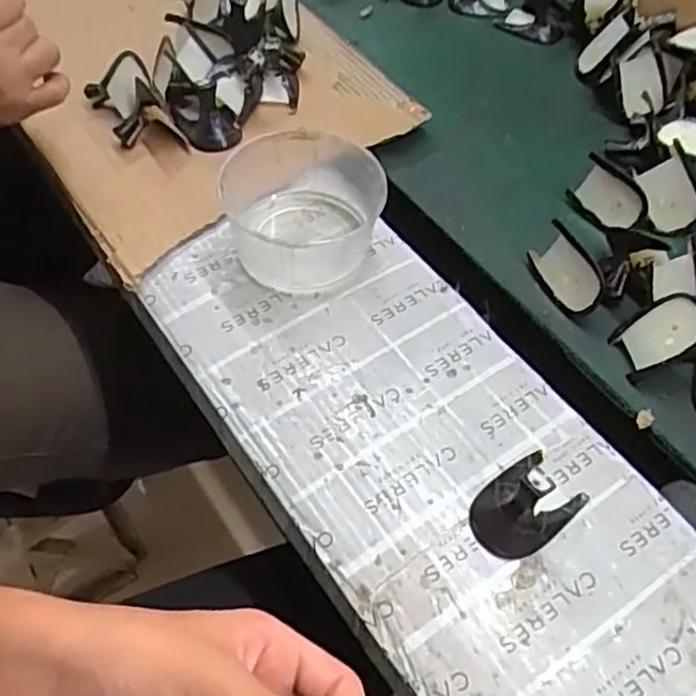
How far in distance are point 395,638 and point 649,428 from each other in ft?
0.775

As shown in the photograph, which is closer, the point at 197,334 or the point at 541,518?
the point at 541,518

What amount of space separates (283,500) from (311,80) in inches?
16.41

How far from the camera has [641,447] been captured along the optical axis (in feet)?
1.669

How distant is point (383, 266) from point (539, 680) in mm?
303

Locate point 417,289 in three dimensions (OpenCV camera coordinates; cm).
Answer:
(5.2, -4.4, 54.3)

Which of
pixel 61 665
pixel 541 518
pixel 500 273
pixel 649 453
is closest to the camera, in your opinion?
pixel 61 665

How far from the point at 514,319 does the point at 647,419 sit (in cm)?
17.0

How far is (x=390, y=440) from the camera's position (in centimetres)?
47.0

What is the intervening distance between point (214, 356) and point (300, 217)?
0.470ft

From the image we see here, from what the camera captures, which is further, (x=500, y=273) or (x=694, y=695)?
(x=500, y=273)

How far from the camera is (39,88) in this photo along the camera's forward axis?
0.546 m

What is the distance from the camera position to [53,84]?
54.8 cm

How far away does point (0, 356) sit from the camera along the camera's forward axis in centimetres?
60.6

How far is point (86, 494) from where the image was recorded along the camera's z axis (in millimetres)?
1004

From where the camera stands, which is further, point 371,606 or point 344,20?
point 344,20

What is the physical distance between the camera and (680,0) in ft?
2.279

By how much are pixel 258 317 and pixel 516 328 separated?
0.250 metres

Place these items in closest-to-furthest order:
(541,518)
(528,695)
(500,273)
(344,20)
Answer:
1. (528,695)
2. (541,518)
3. (500,273)
4. (344,20)

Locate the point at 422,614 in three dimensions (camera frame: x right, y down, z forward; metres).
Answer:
(0.042, 0.151, 0.409)

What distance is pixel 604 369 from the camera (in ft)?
1.783

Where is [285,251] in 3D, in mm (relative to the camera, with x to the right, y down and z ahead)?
(-43, -66, 491)

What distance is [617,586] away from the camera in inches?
16.60
